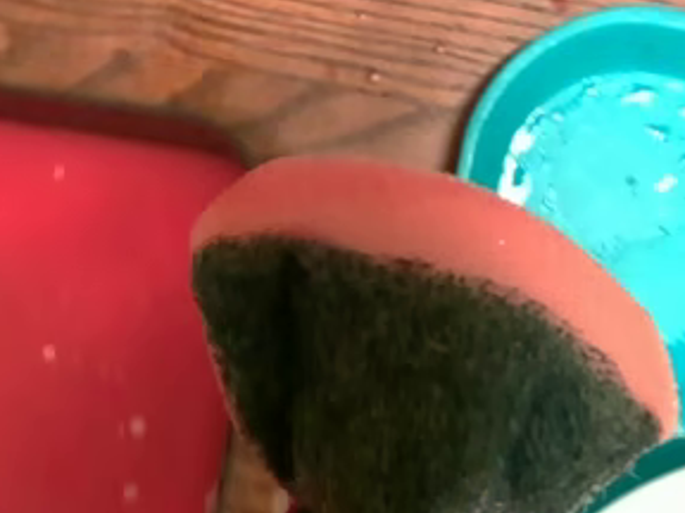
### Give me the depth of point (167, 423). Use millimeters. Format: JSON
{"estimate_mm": 241}

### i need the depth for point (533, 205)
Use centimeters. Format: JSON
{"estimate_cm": 22.8}

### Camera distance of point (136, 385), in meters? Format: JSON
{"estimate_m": 0.241}

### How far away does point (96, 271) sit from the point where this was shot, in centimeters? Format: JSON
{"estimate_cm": 24.0}

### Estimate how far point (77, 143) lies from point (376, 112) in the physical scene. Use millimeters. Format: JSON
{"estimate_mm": 92}

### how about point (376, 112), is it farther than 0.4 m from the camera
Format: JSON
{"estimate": false}

